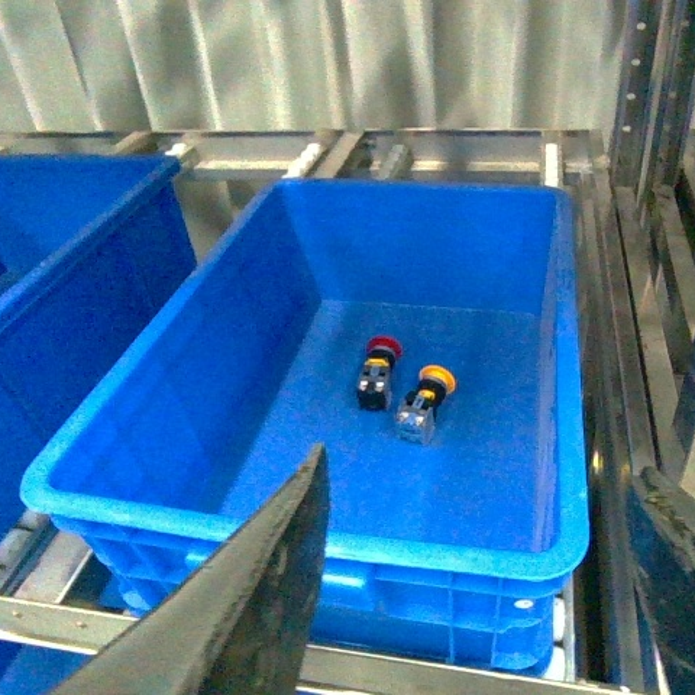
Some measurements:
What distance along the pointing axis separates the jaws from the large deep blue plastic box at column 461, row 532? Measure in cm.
Approx. 26.9 cm.

